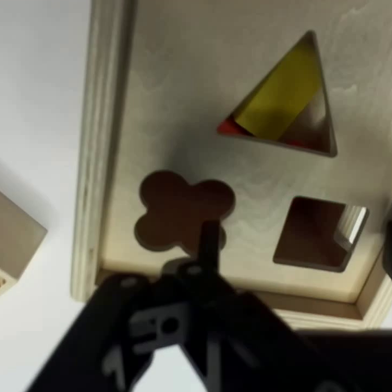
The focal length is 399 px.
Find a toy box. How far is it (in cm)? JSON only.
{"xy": [252, 180], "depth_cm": 15.8}
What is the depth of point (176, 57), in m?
0.133
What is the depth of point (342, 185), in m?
0.161
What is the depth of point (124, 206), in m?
0.157
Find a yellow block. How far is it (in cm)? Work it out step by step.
Location: (282, 95)
Edge pixels: (250, 132), (318, 56)
Size in the image = sqrt((318 - 250)**2 + (132 - 56)**2) = 102 px
True size ~ 3.6 cm
Depth = focal length * true size / size in the image = 399 * 3.6 / 102 = 14.1 cm
